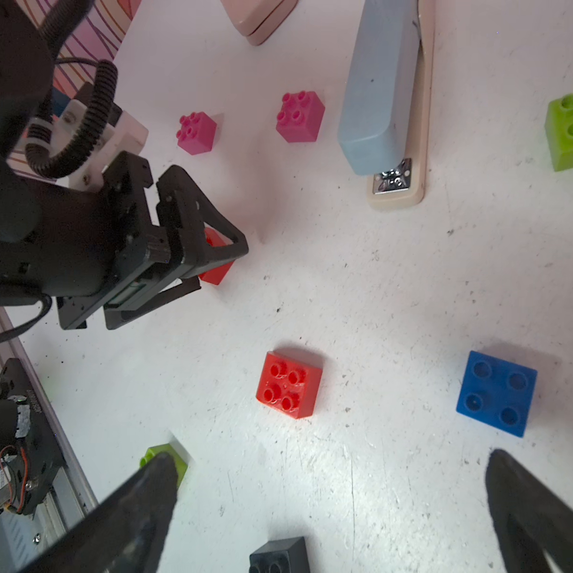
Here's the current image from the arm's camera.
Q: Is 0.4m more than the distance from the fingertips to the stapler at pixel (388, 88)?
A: yes
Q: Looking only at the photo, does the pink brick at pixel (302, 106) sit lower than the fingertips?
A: no
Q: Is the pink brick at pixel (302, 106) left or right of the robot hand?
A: left
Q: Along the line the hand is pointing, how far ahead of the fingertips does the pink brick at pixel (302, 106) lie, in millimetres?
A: around 248mm
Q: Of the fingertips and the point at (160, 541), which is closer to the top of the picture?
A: the fingertips
